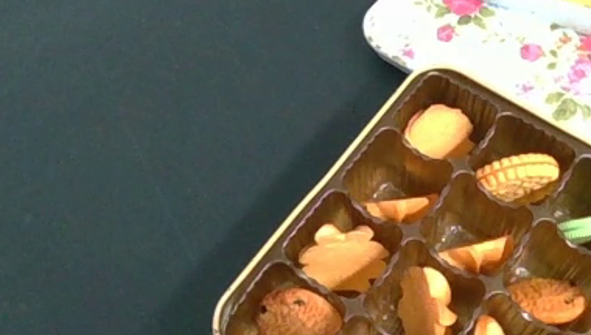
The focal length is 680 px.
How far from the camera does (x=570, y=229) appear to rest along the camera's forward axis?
305mm

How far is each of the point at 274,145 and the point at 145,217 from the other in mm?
81

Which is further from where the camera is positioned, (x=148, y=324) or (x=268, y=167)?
(x=268, y=167)

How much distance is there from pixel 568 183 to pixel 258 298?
0.156 meters

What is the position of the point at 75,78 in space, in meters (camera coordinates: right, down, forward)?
(-0.134, -0.054, 0.426)

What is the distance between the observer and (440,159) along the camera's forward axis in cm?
34.4

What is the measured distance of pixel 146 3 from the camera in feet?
1.488

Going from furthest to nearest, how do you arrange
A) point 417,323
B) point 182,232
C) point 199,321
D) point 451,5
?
point 451,5
point 182,232
point 199,321
point 417,323

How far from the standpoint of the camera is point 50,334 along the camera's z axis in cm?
34.5

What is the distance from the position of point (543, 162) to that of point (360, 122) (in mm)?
115

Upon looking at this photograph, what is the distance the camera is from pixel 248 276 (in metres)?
0.291

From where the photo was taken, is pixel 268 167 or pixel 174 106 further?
pixel 174 106

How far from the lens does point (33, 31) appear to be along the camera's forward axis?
1.471ft

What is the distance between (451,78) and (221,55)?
15.4cm

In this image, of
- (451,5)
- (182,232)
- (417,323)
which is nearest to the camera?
(417,323)

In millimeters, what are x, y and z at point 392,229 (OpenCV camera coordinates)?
(45, 29, 313)

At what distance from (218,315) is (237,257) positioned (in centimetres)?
7.6

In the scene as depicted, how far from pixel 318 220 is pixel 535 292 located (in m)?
0.105

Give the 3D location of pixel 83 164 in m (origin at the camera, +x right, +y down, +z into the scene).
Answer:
(-0.120, -0.002, 0.395)

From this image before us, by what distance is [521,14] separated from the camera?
0.423 metres

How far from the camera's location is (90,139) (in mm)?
402

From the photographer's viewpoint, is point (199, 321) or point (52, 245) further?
point (52, 245)

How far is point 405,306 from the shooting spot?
30.3 centimetres
